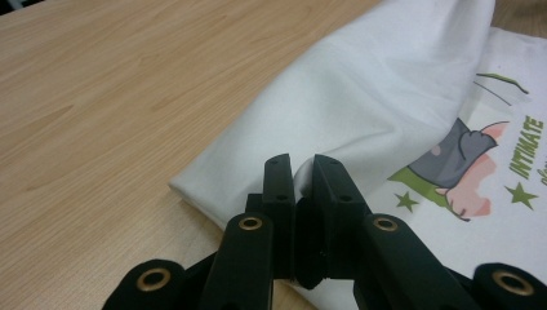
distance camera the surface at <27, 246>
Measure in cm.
roughly 14.8cm

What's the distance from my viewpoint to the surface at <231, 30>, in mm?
roughly 283mm

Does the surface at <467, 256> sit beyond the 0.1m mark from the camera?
yes

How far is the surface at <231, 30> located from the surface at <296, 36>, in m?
roughly 0.066m

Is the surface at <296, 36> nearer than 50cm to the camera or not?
yes

